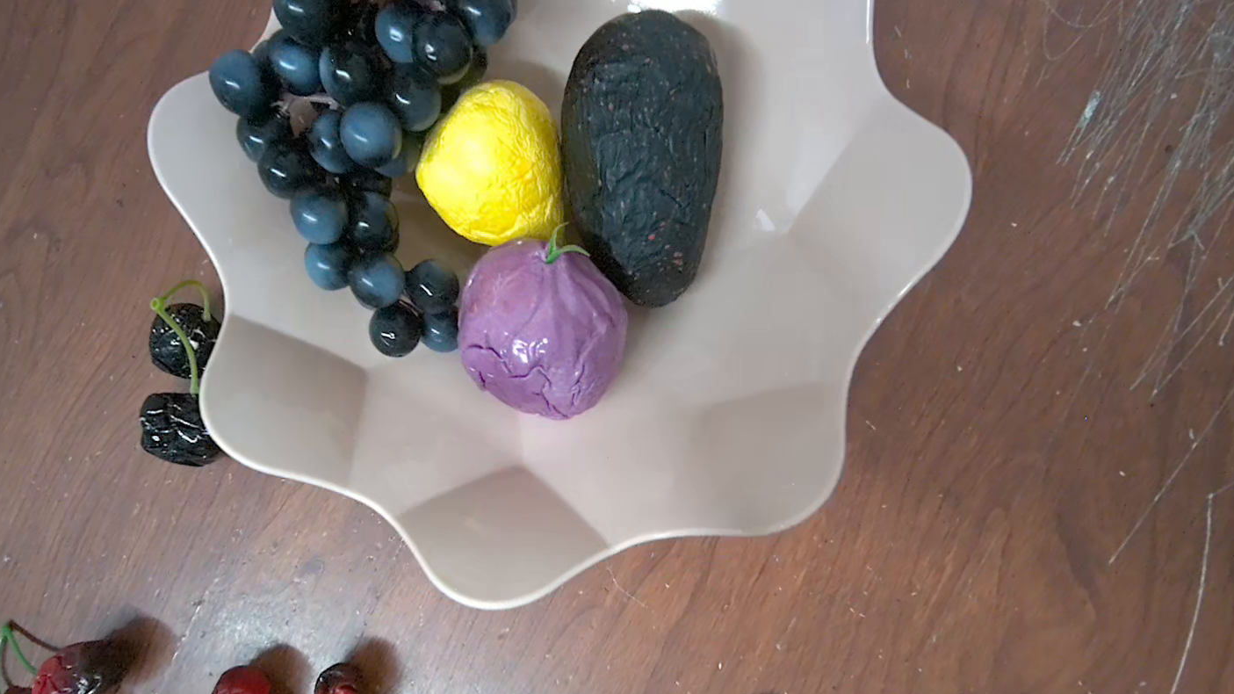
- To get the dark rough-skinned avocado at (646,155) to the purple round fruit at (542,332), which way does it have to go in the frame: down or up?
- Down.
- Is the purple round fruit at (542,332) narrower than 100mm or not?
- Yes.
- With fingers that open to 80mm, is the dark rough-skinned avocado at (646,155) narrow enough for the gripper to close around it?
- Yes.
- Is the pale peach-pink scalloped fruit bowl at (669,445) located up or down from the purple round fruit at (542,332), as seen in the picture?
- Down.
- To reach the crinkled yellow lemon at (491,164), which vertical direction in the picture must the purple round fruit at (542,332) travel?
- Up.
